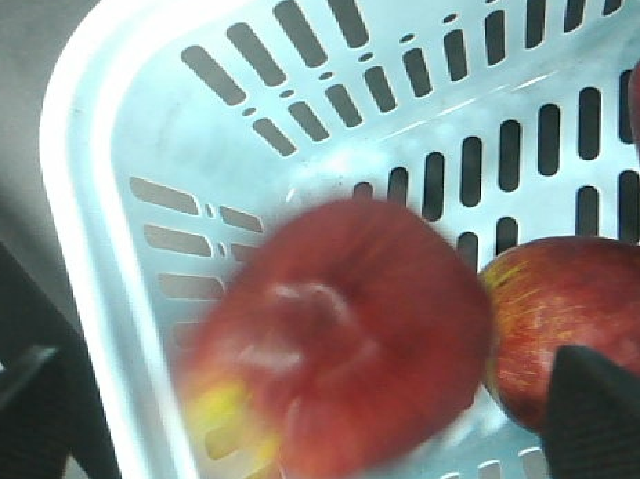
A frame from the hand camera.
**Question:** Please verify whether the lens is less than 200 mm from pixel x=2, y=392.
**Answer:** Yes

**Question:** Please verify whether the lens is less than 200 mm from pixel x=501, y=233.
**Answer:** No

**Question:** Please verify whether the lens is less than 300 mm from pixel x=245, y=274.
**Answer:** Yes

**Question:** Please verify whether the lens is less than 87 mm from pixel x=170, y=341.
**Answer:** No

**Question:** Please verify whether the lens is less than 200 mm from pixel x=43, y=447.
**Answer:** Yes

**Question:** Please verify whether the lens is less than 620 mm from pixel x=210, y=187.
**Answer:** Yes

